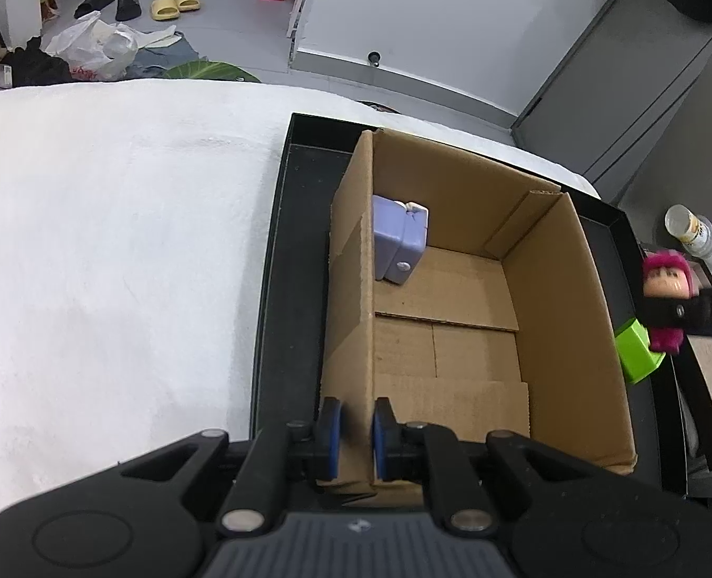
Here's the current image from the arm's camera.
- Which one is deeper in the image, the spot at (x=48, y=275) or the spot at (x=460, y=75)?
(A) the spot at (x=48, y=275)
(B) the spot at (x=460, y=75)
- (B)
- Depth estimate for the spot at (x=176, y=46), please.
(A) 1.076 m
(B) 0.594 m
- (A)
- What's the distance to the spot at (x=85, y=308) from the camera position?
(A) 0.210 m
(B) 0.099 m
- (A)
- Depth-wise, how much farther is the spot at (x=523, y=258) than the spot at (x=125, y=367)?
(A) 0.061 m
(B) 0.086 m
(C) 0.044 m
(D) 0.120 m
- (B)
- distance from camera to the spot at (x=144, y=391)?
(A) 0.201 m
(B) 0.140 m
- (A)
- Length of the straight line joining the spot at (x=48, y=275) and the spot at (x=125, y=367)?
(A) 0.140 m
(B) 0.096 m
- (B)
- Any idea how far the spot at (x=176, y=46) is from the spot at (x=144, y=391)?
(A) 2.734 m
(B) 0.339 m
(C) 0.679 m
(D) 1.363 m
- (D)
- Give an estimate of the distance between the spot at (x=523, y=258) and the spot at (x=460, y=75).
(A) 0.197 m
(B) 0.367 m
(C) 1.282 m
(D) 0.686 m
- (C)
